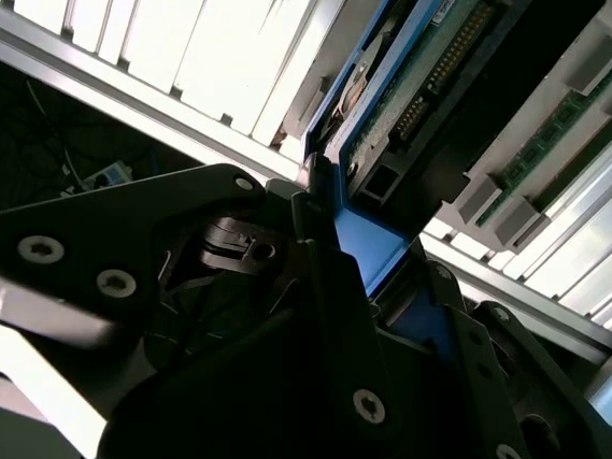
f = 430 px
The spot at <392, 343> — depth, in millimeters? 91
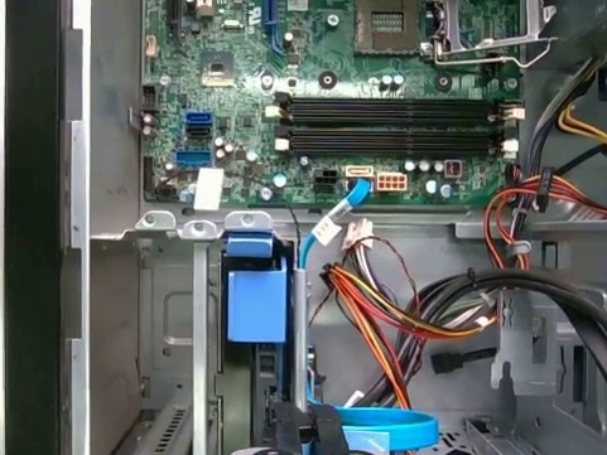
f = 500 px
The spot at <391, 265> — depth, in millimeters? 341
